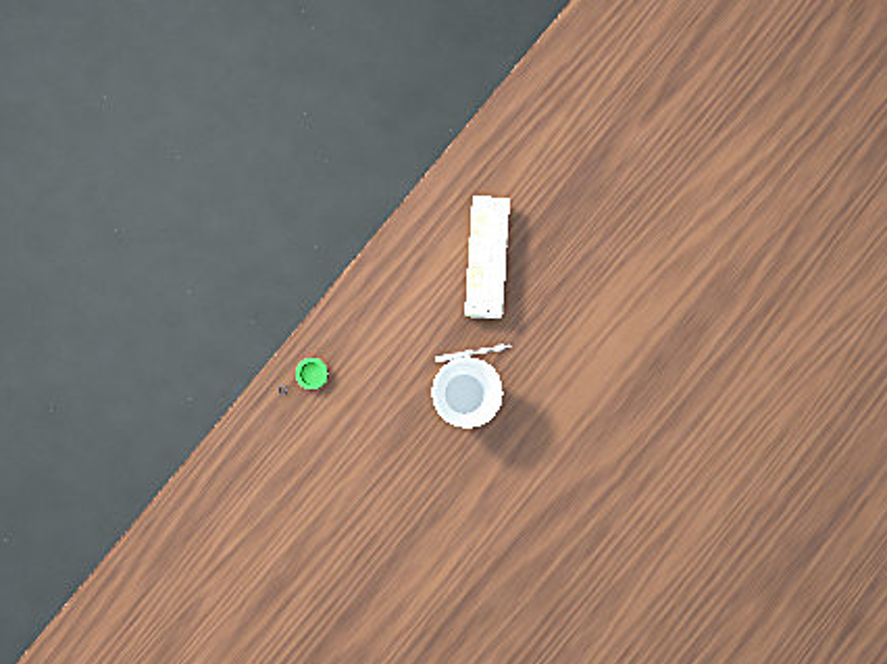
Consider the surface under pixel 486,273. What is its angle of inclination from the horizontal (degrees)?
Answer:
about 0°
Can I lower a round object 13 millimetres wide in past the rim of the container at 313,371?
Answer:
yes
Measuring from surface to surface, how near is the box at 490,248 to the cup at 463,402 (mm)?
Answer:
about 56 millimetres
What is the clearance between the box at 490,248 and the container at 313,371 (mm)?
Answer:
about 161 millimetres
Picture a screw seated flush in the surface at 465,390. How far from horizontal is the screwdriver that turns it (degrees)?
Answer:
about 89°
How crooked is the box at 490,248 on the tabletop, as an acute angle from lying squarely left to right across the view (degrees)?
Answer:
about 86°
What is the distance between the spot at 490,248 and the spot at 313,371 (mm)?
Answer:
about 235 millimetres
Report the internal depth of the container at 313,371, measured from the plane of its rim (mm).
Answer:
about 13 millimetres
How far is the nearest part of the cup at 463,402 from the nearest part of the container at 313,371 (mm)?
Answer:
about 123 millimetres
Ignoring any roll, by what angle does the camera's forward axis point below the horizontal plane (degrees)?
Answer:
about 85°
